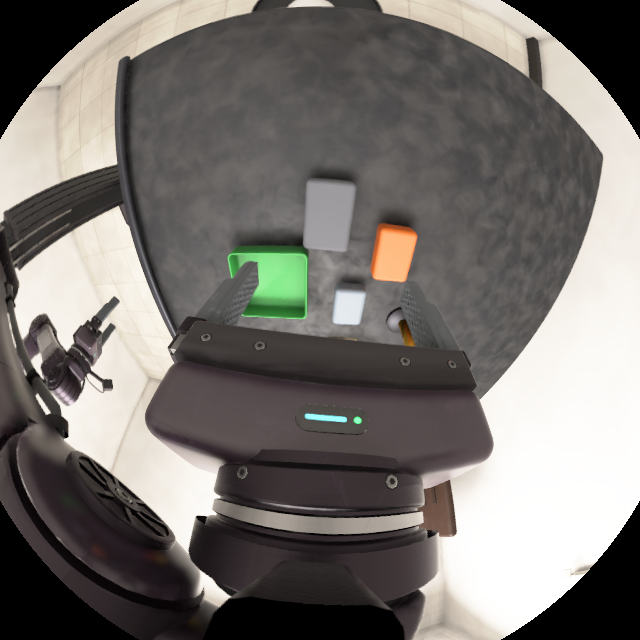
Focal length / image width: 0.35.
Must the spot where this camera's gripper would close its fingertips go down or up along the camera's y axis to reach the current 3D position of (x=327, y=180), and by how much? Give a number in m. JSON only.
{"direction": "up", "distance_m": 0.160}

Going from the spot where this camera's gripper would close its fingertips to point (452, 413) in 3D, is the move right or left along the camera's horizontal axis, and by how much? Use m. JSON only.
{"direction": "right", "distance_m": 0.032}

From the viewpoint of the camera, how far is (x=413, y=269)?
1.203 ft

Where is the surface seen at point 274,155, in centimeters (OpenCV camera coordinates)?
(-6.5, -23.5, 25.2)

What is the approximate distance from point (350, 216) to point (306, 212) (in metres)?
0.063

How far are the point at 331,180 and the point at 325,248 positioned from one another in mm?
104

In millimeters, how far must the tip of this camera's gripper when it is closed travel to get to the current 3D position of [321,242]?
179

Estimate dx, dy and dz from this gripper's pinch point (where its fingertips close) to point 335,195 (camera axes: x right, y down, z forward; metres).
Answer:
(0.013, -0.142, 0.109)

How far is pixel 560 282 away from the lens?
338mm

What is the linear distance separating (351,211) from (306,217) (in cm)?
6.5

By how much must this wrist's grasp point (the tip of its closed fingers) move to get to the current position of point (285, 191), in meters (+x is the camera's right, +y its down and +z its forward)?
(-0.060, -0.162, 0.128)

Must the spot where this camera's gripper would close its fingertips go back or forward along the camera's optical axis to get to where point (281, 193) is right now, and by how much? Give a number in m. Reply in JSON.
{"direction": "forward", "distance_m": 0.130}

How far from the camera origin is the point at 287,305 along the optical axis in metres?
0.425

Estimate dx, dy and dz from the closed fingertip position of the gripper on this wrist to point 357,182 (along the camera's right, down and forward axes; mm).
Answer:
(46, -172, 116)

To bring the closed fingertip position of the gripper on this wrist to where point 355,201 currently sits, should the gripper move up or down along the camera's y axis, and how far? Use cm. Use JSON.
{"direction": "up", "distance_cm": 14.9}

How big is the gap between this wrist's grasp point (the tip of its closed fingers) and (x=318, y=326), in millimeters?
305

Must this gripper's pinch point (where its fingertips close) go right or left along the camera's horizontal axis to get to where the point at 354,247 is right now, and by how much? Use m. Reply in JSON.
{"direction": "right", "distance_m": 0.048}

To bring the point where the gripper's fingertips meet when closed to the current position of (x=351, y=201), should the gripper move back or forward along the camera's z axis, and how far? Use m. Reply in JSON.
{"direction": "forward", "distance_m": 0.114}

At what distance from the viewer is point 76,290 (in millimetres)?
1068

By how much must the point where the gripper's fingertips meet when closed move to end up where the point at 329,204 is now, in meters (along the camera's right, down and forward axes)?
(0.005, -0.131, 0.118)
